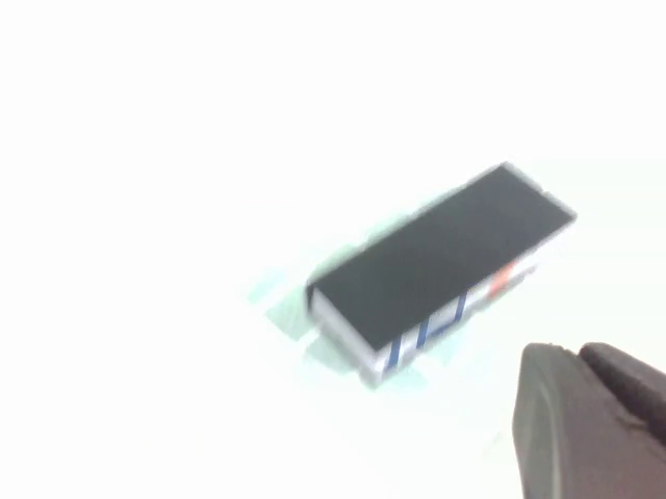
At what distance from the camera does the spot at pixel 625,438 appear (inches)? Around 3.1 inches
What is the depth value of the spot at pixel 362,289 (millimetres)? Around 361 millimetres
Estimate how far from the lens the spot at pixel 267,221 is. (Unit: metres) Around 0.434 metres
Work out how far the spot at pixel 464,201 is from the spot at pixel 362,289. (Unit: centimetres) Around 9.2 centimetres
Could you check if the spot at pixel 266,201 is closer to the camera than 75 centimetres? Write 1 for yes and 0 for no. 1
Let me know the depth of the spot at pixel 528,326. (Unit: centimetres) Around 37.0 centimetres
